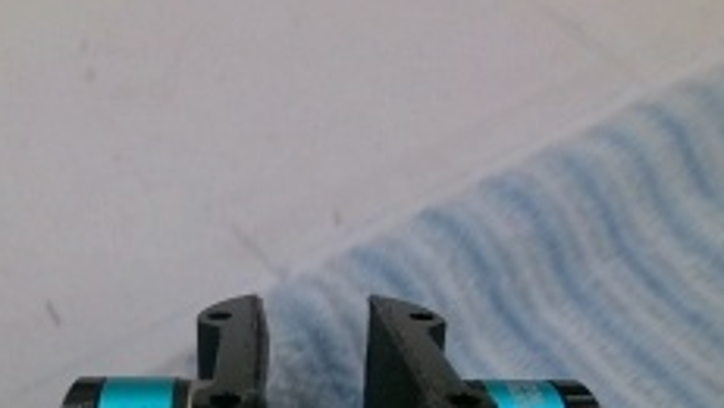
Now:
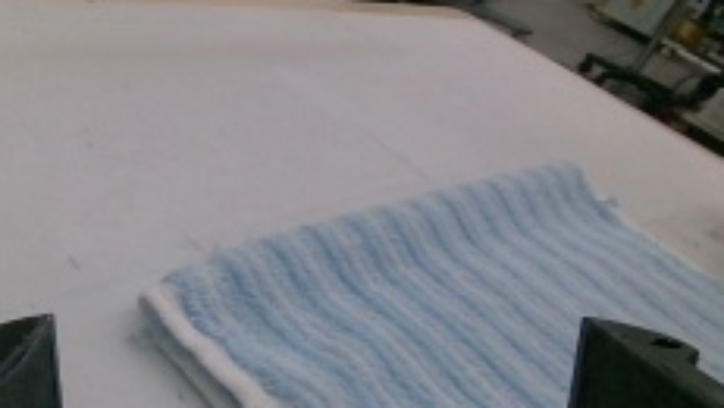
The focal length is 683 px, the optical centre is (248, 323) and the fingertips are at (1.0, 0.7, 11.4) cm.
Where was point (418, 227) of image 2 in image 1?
[624, 180]
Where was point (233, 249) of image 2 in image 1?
[310, 278]
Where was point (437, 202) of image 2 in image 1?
[653, 127]
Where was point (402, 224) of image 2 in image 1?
[598, 180]
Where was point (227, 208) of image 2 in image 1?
[303, 169]
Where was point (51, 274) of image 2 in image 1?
[16, 344]
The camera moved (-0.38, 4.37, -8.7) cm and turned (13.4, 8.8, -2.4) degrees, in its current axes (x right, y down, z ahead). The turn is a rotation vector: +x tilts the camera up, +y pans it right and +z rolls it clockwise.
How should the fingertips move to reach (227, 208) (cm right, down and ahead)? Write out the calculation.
In image 1: (303, 169)
Lens distortion: small
Corrected for the turn = (303, 169) rotated by (-13.4, -8.8, 2.4) degrees = (200, 332)
Disparity in y = 332 - 208 = 124 px
Pixels from centre = 332 - 323 = 9 px
Depth = (focal length * move down - pixels from centre * move ahead) / disparity = (683 * 4.37 - 9 * (-8.7)) / 124 = (2984.71 - (-78.3)) / 124 = 3063.01 / 124 = 24.7 cm
Right of the camera = (x - centre x) * depth / focal length = (227 - 248) * 24.7 / 683 = -0.8 cm
Down from the camera = (y - centre y) * depth / focal length = (208 - 323) * 24.7 / 683 = -4.2 cm
Offset = (right, down, depth) - fingertips = (-0.8, -4.2, 24.7) - (1.0, 0.7, 11.4) = (-1.8, -4.9, 13.3) cm
Would closing now pinch that exact spot? no
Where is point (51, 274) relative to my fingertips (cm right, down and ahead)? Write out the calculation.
In image 1: (16, 344)
Lens distortion: small
Corrected for the turn = (16, 344) rotated by (-13.4, -8.8, 2.4) degrees = (-124, 502)
Disparity in y = 502 - 274 = 228 px
Pixels from centre = 502 - 323 = 179 px
Depth = (focal length * move down - pixels from centre * move ahead) / disparity = (683 * 4.37 - 179 * (-8.7)) / 228 = (2984.71 - (-1557.3)) / 228 = 4542.01 / 228 = 19.9 cm
Right of the camera = (x - centre x) * depth / focal length = (51 - 248) * 19.9 / 683 = -5.7 cm
Down from the camera = (y - centre y) * depth / focal length = (274 - 323) * 19.9 / 683 = -1.4 cm
Offset = (right, down, depth) - fingertips = (-5.7, -1.4, 19.9) - (1.0, 0.7, 11.4) = (-6.7, -2.1, 8.5) cm
Would closing now pinch that exact spot? no
